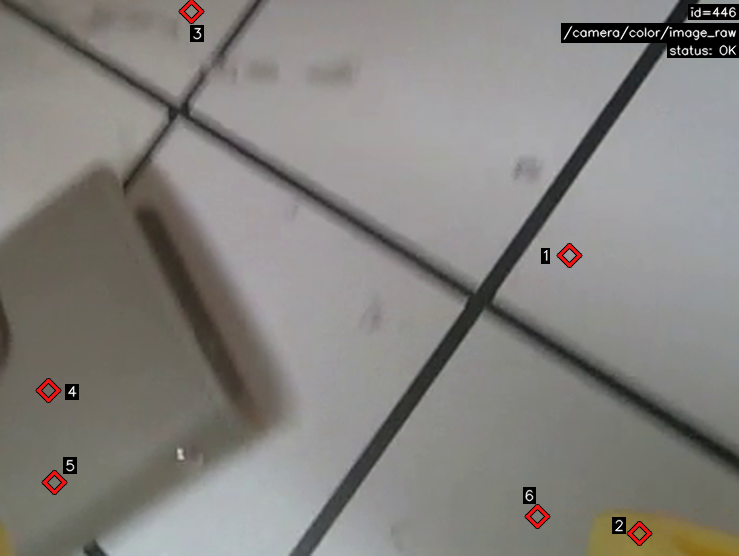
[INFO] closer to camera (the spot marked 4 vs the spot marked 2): spot marked 2
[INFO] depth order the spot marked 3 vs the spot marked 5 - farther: spot marked 3
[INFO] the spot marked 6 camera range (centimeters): 17.1
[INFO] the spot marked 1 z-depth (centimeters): 18.4
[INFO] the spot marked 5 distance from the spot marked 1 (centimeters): 12.5
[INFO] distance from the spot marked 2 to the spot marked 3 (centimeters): 19.6
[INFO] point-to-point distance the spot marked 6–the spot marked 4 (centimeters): 11.2
